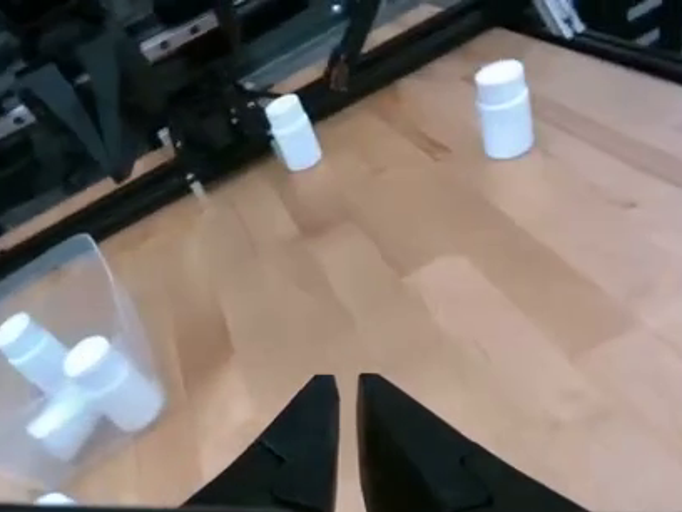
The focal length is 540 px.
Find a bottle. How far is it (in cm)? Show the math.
Location: (502, 101)
Opposite edges: (498, 61), (510, 157)
Apparent size = sqrt((510 - 498)^2 + (157 - 61)^2) = 97 px
True size: about 7.7 cm
Distance from the camera = focal length * true size / apparent size = 540 * 7.7 / 97 = 42.9 cm
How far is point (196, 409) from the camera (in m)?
0.403
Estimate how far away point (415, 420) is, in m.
0.082
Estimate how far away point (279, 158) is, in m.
0.619
